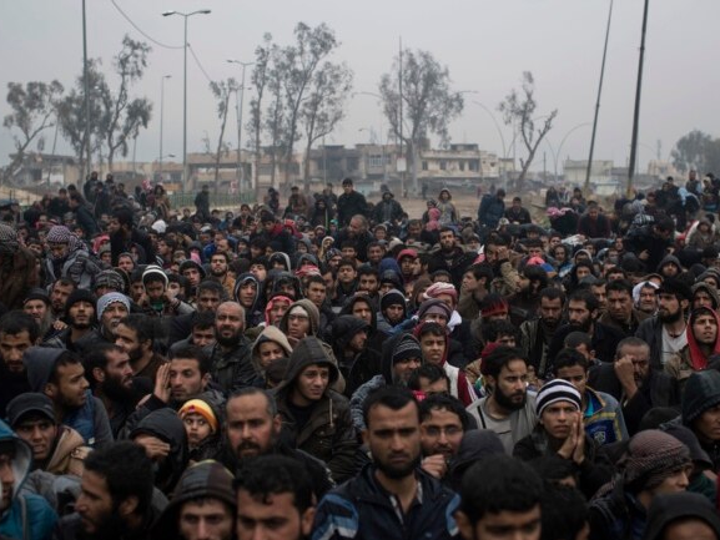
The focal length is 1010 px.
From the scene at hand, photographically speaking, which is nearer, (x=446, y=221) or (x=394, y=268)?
(x=394, y=268)

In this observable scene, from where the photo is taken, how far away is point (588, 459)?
5.30 m

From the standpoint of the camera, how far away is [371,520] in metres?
4.09

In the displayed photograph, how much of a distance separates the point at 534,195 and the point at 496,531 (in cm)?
5647

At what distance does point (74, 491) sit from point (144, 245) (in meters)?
9.30

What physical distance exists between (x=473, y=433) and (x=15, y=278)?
5.61 metres

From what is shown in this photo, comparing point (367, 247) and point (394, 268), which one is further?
point (367, 247)

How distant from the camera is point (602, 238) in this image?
17926 millimetres

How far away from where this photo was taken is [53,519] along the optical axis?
438 cm

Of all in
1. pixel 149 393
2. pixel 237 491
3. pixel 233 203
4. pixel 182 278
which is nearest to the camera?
pixel 237 491

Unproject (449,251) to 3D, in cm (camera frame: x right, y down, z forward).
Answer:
(119, -25, 1339)

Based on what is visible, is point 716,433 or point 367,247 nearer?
point 716,433

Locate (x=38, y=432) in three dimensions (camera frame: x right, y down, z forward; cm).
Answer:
(-166, 83, 518)

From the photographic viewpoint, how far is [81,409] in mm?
5993

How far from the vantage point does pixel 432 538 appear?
411 cm

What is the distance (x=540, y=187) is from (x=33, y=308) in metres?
71.0

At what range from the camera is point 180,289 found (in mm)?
11235

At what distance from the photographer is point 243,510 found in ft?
12.8

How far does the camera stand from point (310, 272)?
1151 cm

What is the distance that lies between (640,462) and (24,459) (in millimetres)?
2765

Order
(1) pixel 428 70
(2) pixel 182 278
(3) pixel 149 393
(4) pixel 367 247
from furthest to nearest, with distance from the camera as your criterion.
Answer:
(1) pixel 428 70 → (4) pixel 367 247 → (2) pixel 182 278 → (3) pixel 149 393

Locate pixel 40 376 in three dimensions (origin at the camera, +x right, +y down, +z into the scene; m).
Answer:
(-1.92, 0.64, 6.06)

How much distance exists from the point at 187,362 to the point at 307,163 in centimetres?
5645
